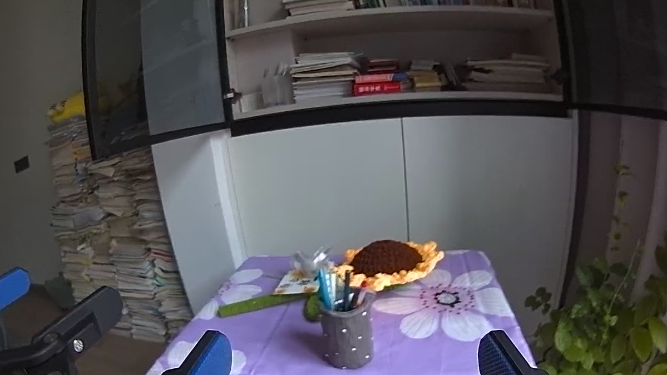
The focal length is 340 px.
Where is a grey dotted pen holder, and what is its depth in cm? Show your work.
Location: (347, 339)
Endpoints: (322, 330), (371, 330)
Span in the image = 371 − 322 = 49 px
Physical span ≈ 6.7 cm
Distance = focal length × physical span / span in the image = 340 × 6.7 / 49 = 46.5 cm
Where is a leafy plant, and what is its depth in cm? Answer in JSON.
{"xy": [604, 346], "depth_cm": 57.6}
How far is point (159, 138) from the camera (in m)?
0.659
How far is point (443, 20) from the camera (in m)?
0.910
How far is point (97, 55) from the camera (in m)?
0.444
